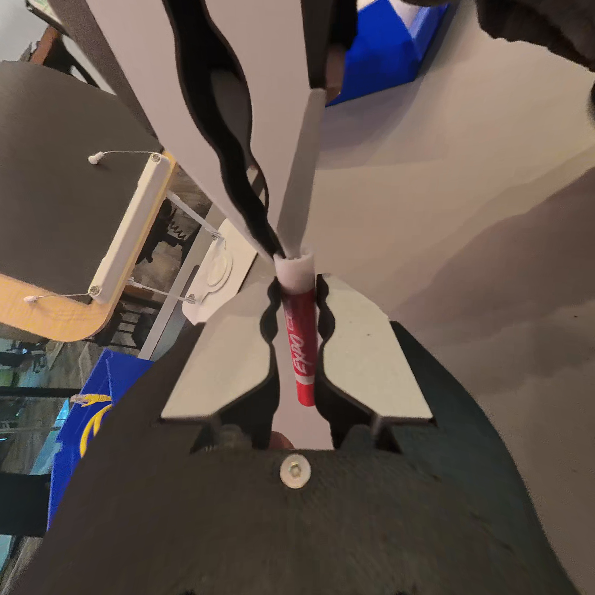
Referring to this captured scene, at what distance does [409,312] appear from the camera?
243 millimetres

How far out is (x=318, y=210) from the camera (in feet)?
1.206

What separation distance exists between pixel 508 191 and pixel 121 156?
459mm

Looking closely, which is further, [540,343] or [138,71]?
[540,343]

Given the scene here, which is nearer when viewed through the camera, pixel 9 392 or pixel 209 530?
pixel 209 530

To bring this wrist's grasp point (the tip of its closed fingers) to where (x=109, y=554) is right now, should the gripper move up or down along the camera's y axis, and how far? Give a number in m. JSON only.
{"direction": "down", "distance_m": 0.051}

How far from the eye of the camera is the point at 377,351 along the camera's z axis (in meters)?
0.080

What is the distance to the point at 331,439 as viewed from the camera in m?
0.250

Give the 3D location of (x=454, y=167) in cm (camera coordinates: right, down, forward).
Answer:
(16.3, -13.5, 26.0)

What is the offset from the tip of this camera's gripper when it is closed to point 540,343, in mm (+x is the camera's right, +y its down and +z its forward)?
(174, 43, 37)

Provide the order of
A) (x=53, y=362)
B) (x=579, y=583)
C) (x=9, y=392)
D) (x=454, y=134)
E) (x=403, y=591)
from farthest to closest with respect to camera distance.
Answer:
(x=53, y=362)
(x=9, y=392)
(x=454, y=134)
(x=579, y=583)
(x=403, y=591)

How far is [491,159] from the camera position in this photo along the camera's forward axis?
0.239 metres

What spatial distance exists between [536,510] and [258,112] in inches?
10.36

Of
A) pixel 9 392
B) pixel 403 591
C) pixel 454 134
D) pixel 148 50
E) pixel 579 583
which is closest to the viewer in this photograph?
pixel 403 591

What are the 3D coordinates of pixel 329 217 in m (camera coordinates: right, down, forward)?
(0.045, -0.112, 0.349)

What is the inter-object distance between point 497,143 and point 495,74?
0.298ft

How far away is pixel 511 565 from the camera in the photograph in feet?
0.126

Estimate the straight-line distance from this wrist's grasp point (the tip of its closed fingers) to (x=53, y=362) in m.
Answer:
5.904

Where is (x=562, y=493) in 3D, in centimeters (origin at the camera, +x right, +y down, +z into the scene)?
(16.2, 12.0, 15.3)

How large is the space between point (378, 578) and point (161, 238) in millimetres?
1924

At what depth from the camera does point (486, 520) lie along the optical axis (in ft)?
0.142

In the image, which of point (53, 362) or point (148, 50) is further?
point (53, 362)

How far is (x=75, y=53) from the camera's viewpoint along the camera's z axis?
63.56 inches

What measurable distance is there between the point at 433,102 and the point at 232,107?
0.316 metres

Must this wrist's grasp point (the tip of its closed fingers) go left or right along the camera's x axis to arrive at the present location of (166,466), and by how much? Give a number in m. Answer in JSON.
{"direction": "left", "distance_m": 0.028}

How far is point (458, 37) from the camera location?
0.306m

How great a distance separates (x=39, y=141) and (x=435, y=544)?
1.800 feet
